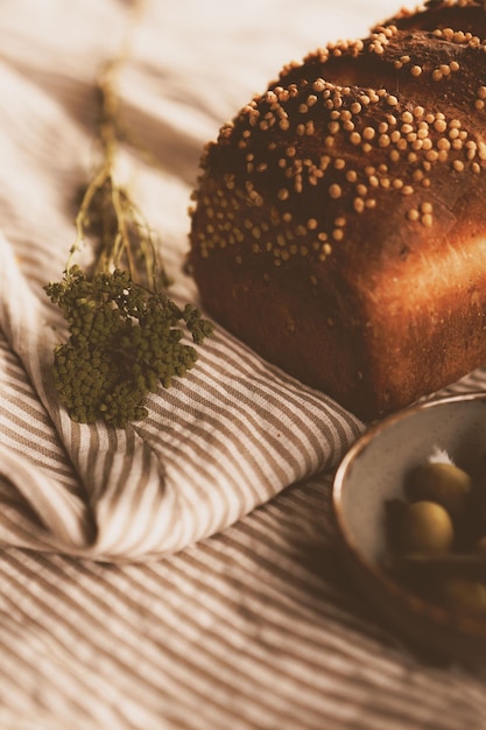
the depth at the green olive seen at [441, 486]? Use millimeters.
427 millimetres.

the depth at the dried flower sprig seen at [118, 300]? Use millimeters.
476 millimetres.

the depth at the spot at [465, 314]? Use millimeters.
472 millimetres.

